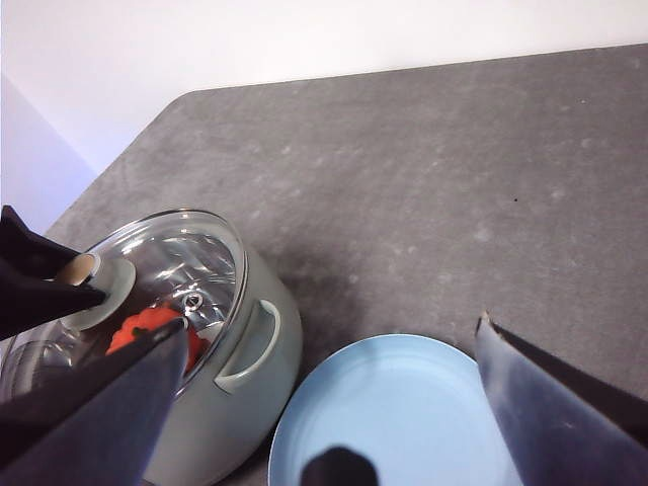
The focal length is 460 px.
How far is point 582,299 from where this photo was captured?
0.398 meters

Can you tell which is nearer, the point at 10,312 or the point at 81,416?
the point at 81,416

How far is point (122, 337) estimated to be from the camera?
0.407 m

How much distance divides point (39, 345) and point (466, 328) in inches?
14.99

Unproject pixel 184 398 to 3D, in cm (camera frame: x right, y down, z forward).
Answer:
(-10.4, 11.1, 32.3)

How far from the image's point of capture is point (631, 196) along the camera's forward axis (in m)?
0.445

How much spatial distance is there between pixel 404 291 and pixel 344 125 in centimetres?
34.1

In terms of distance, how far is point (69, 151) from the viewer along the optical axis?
1.375m

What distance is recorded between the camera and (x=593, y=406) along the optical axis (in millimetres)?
83

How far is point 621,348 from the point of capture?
1.185ft

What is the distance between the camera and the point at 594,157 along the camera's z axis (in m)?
0.493

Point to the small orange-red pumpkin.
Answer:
(151,325)

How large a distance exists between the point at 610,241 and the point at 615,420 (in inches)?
15.92

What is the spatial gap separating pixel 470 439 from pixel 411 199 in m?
0.285

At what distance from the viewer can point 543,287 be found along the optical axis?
41.9 centimetres

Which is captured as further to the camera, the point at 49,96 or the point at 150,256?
the point at 49,96

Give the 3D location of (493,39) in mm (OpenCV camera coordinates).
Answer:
(234, -293, 666)

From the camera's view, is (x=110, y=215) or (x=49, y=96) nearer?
(x=110, y=215)
